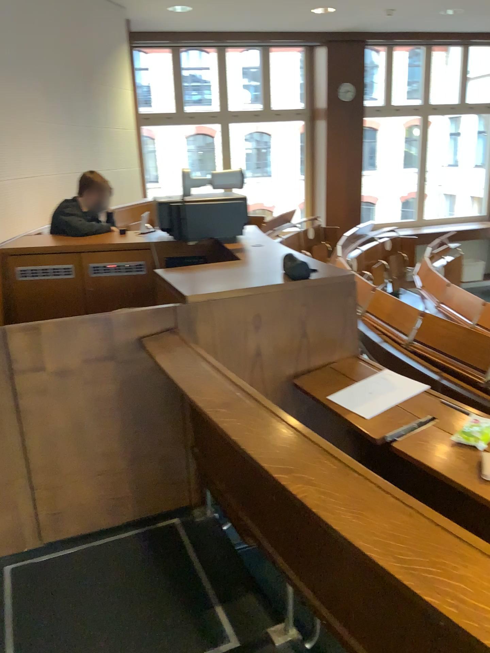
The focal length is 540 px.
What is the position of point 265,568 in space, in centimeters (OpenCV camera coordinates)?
(9, 103, 223)

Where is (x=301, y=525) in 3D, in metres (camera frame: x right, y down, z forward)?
(0.14, 0.51, 1.35)

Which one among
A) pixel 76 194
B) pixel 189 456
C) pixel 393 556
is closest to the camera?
pixel 393 556

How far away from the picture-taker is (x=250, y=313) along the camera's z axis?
2072mm

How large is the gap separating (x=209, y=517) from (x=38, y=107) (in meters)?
3.35

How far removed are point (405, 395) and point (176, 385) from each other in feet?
2.85

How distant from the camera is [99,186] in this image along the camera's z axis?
3.87 meters

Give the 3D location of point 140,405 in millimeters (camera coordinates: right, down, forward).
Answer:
(-385, 321, 2020)

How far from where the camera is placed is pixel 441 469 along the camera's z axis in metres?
1.52

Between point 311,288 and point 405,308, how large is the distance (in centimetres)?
124

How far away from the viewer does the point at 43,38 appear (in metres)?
4.05

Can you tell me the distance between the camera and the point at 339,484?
3.29ft

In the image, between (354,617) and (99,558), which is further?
(99,558)

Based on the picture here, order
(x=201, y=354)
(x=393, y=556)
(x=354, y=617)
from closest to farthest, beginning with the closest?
(x=393, y=556)
(x=354, y=617)
(x=201, y=354)

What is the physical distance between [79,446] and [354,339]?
1197 mm

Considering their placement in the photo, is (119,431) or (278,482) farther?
(119,431)

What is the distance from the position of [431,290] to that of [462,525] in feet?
9.67

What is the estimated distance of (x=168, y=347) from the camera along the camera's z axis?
1.75 metres

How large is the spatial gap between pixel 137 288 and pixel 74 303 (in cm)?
40

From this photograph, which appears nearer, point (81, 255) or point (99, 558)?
point (99, 558)

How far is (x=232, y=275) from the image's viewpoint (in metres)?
2.29

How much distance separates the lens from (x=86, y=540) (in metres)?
2.02

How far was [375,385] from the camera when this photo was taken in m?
2.01
